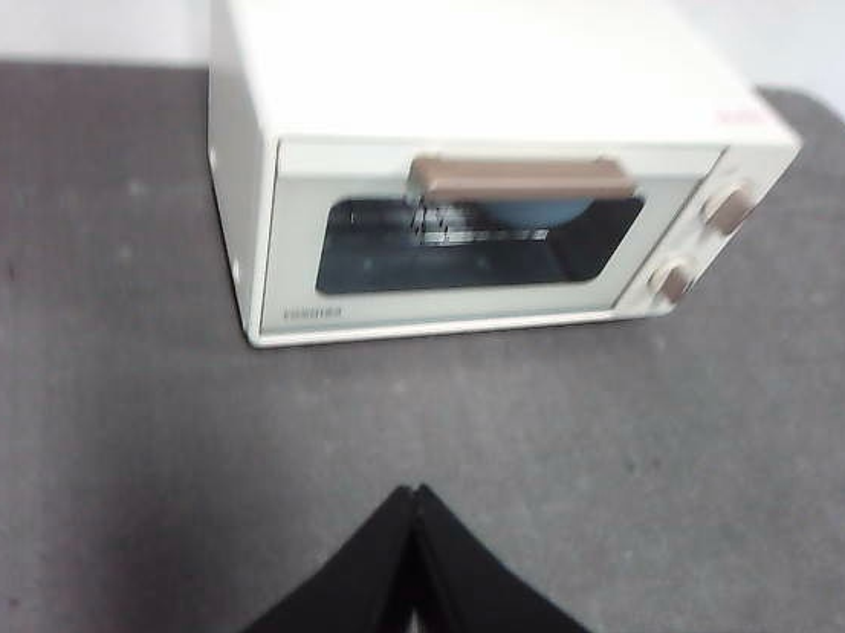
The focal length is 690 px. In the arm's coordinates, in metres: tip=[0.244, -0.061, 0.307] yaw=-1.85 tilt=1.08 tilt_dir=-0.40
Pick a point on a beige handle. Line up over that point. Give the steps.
Beige handle: at (442, 179)
Going straight down, the gripper lands: below the image
Error right in the image: about 0.036 m
Error up in the image: about 0.255 m
Image right, in the arm's axes = (cos(yaw), sin(yaw)) = (cos(-1.85), sin(-1.85)) = (-0.276, -0.961)
Image up, in the arm's axes = (-sin(yaw), cos(yaw)) = (0.961, -0.276)
Move = error right * image right + error up * image up = 0.036 * (-0.276, -0.961) + 0.255 * (0.961, -0.276) = (0.235, -0.105) m
New position = tip + move = (0.244, -0.061) + (0.235, -0.105) = (0.479, -0.166) m
Length of the move = sqrt(0.235^2 + (-0.105)^2) = 0.257 m
Lined up before the move (within 0.02 m)? 0.257 >= 0.02, so no
